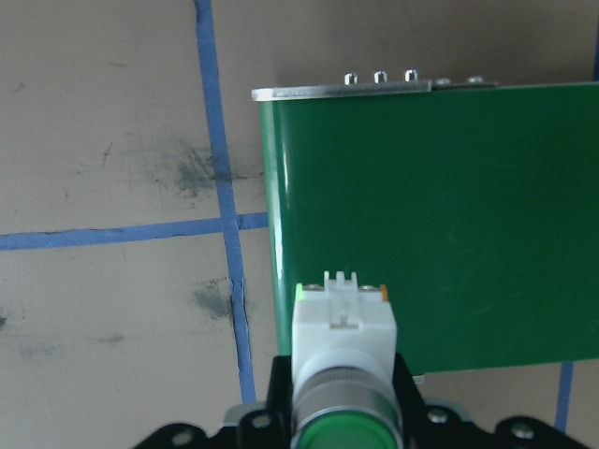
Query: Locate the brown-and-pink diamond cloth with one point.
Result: No brown-and-pink diamond cloth visible.
